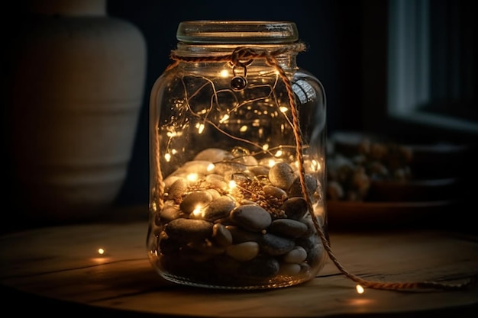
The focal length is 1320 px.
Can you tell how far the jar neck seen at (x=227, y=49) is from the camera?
It's about 88.5 cm away.
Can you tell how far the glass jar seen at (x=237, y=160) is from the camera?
It's about 95.4 cm away.
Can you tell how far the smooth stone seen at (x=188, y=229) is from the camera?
It's about 85.2 cm away.
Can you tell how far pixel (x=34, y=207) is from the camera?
It's about 110.6 cm away.
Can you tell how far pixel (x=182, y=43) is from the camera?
It's about 90.3 cm away.
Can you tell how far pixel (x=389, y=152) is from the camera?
It's about 114.0 cm away.
